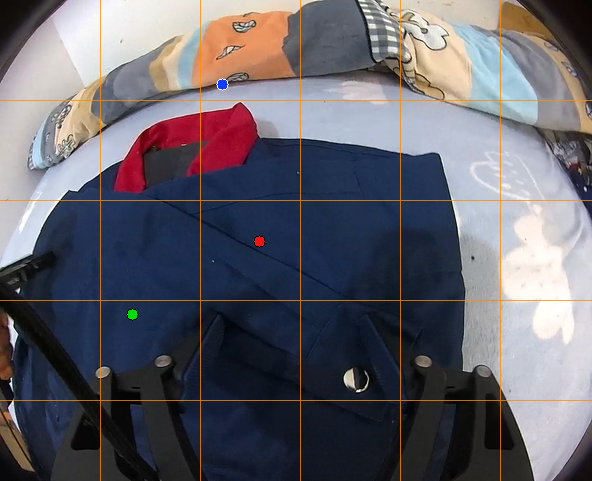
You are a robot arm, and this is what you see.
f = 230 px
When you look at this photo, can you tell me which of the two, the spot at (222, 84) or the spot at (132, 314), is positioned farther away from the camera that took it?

The spot at (222, 84).

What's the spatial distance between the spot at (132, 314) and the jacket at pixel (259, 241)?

Approximately 10.0 cm.

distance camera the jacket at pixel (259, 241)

Approximately 13.5 cm.

